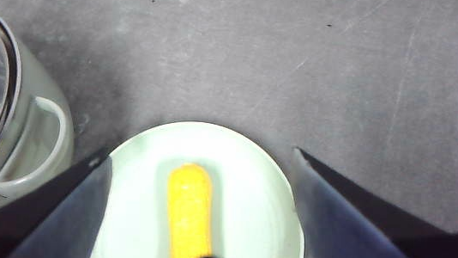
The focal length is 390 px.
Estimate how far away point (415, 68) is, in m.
0.430
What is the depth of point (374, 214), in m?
0.087
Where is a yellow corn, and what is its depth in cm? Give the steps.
Pixel: (189, 184)
Edges: (169, 226), (209, 226)
Size in the image = 209 - 169 = 40 px
Real size ≈ 3.4 cm
Depth = focal length × real size / size in the image = 390 × 3.4 / 40 = 33.1 cm
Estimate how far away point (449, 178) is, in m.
0.364
